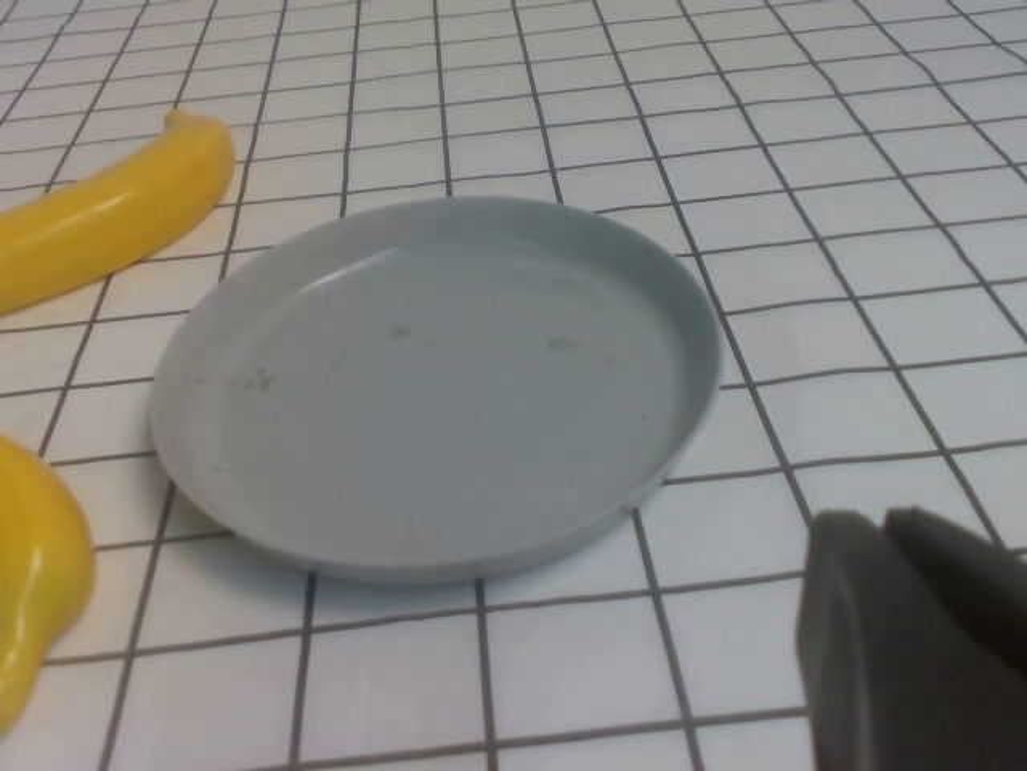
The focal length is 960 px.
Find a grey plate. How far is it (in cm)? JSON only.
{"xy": [432, 376], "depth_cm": 33.4}
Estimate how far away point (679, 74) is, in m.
0.497
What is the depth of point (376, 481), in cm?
30.0
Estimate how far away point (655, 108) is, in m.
0.473
